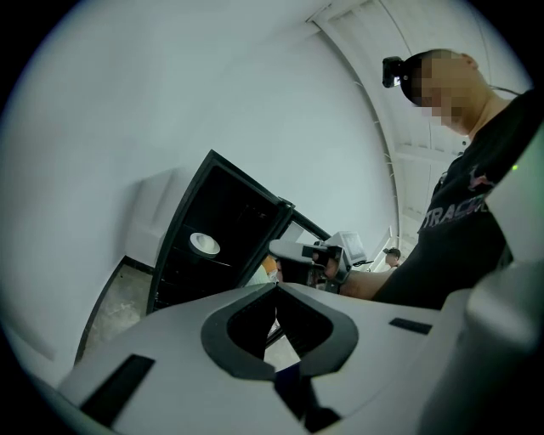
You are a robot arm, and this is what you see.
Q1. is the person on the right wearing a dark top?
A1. yes, a black t-shirt.

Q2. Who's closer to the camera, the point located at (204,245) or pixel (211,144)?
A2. Closer: the point located at (204,245)

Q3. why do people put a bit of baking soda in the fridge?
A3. it helps soak up bad smells.

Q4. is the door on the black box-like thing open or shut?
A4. it's open.

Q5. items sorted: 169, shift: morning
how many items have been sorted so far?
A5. 169 items

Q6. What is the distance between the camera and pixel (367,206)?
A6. Pixel (367,206) sits about 184.7 cm away.

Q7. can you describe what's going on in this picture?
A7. it's a tilted fisheye view from a gripper in a room with pale walls and a white ceiling. a person in a black t-shirt with a camera strapped to their head stands on the right, with a dark handheld device near their hand. behind the gripper there's a black box-like thing with its door swung open.

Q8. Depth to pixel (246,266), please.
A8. Roughly 53.3 cm from the viewpoint.

